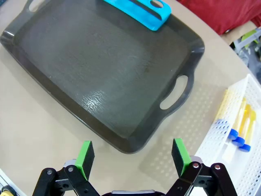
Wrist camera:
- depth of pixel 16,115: 230 mm
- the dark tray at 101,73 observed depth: 263 mm
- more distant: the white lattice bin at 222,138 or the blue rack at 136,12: the blue rack
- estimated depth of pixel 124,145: 239 mm
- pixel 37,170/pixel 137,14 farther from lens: pixel 137,14
